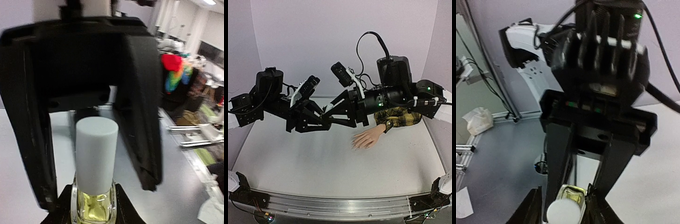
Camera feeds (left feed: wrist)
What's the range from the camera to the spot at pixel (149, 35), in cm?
Estimated at 7.9 centimetres.
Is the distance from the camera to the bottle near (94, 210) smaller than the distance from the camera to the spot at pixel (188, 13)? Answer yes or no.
yes
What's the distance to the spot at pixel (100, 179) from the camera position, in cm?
Somewhere near 6.5 centimetres.
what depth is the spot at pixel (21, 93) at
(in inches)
Depth: 2.3 inches.
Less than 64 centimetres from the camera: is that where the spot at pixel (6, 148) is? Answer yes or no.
yes
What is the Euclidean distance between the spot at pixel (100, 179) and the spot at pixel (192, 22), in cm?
~594.3 centimetres
